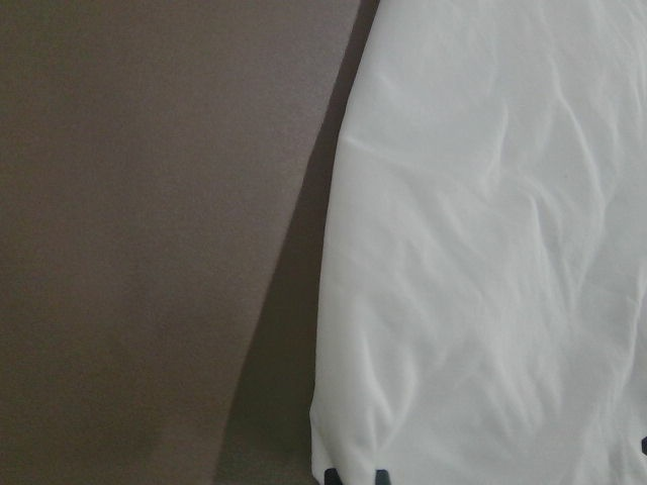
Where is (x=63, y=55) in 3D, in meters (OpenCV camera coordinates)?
(-0.080, -0.059, 0.144)

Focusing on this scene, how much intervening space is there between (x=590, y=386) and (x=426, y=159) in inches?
6.27

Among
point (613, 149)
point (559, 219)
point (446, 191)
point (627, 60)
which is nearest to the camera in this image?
point (446, 191)

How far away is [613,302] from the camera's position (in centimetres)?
27.6

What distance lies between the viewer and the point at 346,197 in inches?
7.31

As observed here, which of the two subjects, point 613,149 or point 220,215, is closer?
point 220,215

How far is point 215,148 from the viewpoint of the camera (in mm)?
166

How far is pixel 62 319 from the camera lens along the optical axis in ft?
0.45

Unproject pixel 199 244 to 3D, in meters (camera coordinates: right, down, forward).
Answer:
(-0.042, 0.000, 0.159)

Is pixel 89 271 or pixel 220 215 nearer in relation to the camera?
pixel 89 271

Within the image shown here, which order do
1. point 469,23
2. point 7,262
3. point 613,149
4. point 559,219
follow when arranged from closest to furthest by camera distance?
1. point 7,262
2. point 469,23
3. point 559,219
4. point 613,149

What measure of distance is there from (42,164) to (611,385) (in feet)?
0.97

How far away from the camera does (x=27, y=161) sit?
0.14 m

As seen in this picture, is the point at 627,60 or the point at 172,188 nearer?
the point at 172,188

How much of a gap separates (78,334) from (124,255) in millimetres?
27

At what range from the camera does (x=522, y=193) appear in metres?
0.24

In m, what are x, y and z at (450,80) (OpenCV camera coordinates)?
(0.060, -0.079, 0.224)

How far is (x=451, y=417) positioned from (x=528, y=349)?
6.0cm

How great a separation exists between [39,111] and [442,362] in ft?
0.56

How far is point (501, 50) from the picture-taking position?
0.812 ft

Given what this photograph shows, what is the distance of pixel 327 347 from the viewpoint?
0.544 feet

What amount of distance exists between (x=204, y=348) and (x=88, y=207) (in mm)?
57

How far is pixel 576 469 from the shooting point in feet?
0.79
